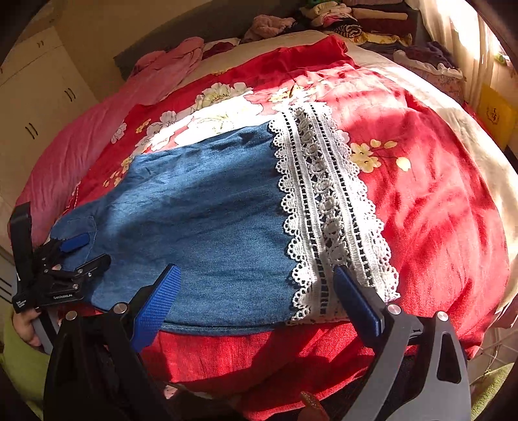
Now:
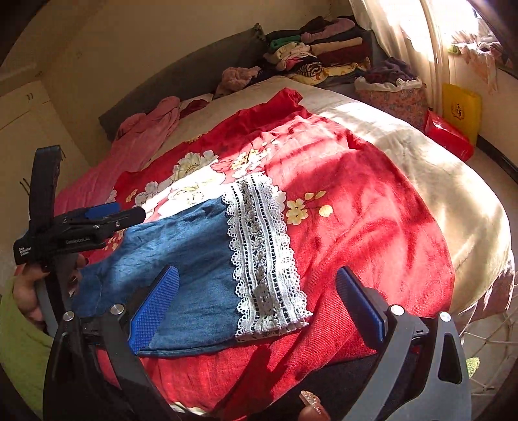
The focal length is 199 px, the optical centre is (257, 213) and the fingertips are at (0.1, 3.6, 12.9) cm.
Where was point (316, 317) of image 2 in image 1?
[403, 300]
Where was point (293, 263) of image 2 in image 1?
[379, 222]
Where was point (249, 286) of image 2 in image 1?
[311, 245]
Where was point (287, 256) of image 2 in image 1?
[367, 211]
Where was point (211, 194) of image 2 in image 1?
[247, 123]
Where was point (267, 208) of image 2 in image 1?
[334, 144]
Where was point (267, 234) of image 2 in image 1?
[336, 176]
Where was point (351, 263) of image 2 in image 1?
[436, 233]
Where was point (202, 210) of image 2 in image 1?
[238, 136]
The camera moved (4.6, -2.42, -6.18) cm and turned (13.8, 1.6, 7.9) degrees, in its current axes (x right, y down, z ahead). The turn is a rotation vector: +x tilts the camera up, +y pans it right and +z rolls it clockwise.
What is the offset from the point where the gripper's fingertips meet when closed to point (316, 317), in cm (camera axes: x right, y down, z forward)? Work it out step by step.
In image 1: (403, 300)
Lens distortion: too large to triangulate
Depth ≈ 13.9 cm
Right of the camera ≈ 4.8 cm
Down from the camera ≈ 8.4 cm
Offset = (right, down, depth) − fingertips = (4.8, 8.4, 13.9) − (0.1, 3.6, 12.9) = (4.7, 4.8, 1.0) cm
Would closing now pinch that exact spot? no
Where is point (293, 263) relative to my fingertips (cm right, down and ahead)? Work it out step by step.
In image 1: (379, 222)
Lens distortion: too large to triangulate
Depth ≈ 17.5 cm
Right of the camera ≈ 3.3 cm
Down from the camera ≈ 4.6 cm
Offset = (right, down, depth) − fingertips = (3.3, 4.6, 17.5) − (0.1, 3.6, 12.9) = (3.2, 1.0, 4.6) cm
Would closing now pinch that exact spot? no
